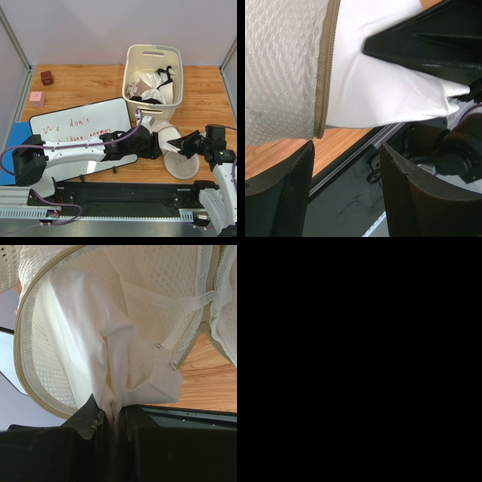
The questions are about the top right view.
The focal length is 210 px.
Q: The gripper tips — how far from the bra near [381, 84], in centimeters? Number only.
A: 4.9
